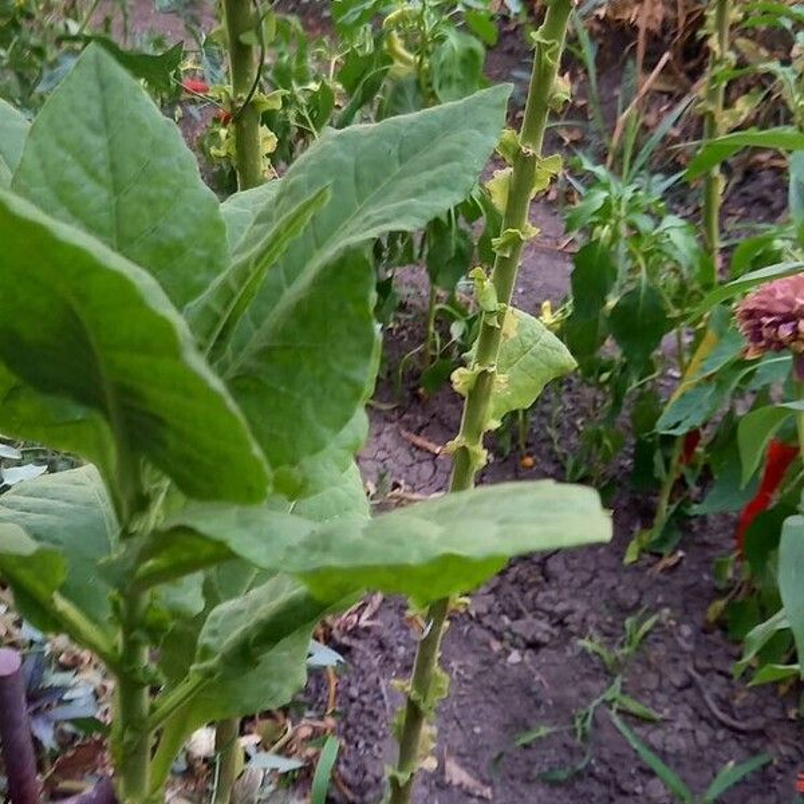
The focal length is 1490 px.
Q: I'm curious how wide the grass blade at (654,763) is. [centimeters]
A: 1.2 centimeters.
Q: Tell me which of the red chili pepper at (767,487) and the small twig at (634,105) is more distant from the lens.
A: The small twig.
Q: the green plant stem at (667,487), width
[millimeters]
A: 10 millimeters.
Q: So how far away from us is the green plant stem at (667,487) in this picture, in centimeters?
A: 154.2 centimeters.
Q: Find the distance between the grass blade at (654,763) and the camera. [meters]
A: 1.294 meters.
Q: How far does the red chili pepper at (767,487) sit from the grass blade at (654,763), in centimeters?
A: 26.1 centimeters.
